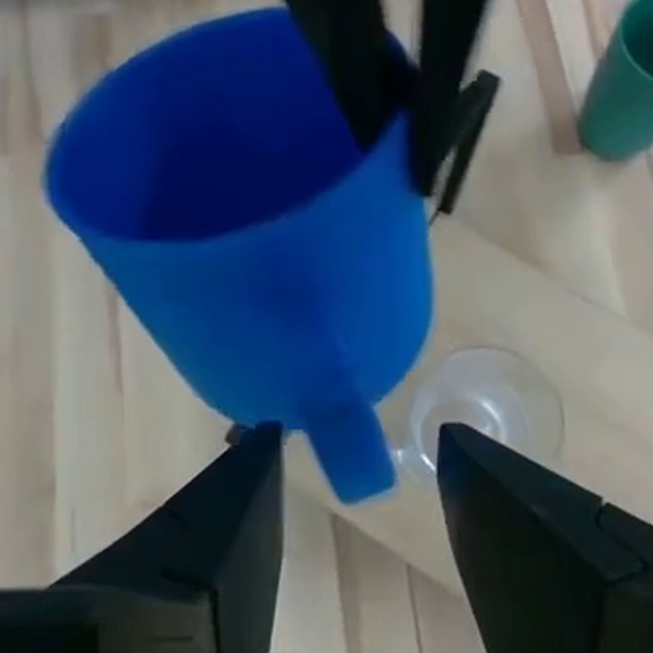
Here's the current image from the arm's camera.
(1) What's the z-distance of the blue mug from the camera?
Solution: 12.4 centimeters
(2) Determine the length of the blue mug.
Solution: 10.7 centimeters
(3) Tell me the width of the blue mug in the real world.
Solution: 6.7 centimeters
